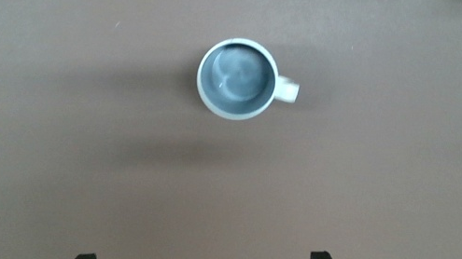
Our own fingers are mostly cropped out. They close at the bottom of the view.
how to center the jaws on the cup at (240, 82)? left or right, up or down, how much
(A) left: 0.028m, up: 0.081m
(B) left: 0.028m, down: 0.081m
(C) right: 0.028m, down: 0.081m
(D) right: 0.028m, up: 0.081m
D
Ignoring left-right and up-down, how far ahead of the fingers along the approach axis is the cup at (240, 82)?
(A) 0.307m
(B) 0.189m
A
